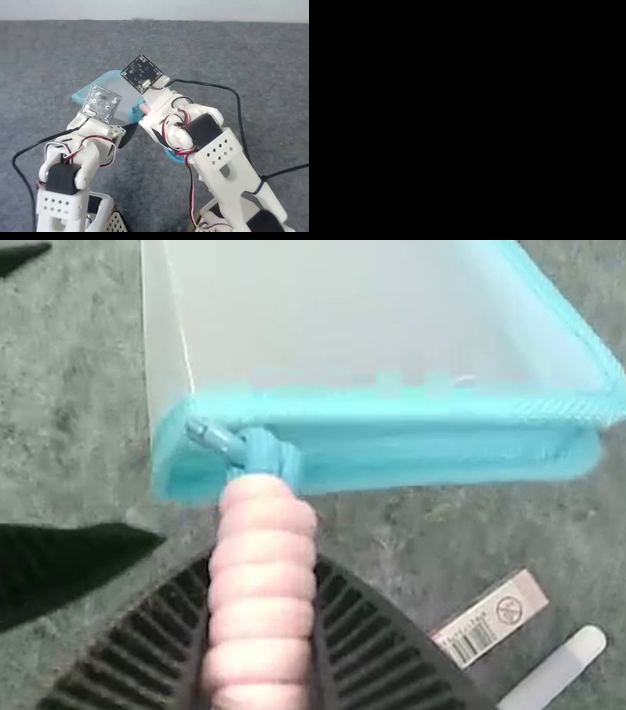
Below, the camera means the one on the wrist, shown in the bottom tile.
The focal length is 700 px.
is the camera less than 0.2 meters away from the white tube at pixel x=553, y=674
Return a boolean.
false

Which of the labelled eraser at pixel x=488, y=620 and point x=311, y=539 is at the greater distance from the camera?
the labelled eraser at pixel x=488, y=620

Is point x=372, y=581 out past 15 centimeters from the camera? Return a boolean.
true

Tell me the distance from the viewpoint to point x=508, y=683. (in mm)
281 millimeters

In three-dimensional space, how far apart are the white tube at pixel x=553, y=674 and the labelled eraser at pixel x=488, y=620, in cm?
3.6 centimeters

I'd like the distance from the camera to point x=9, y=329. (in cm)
27.8 centimeters

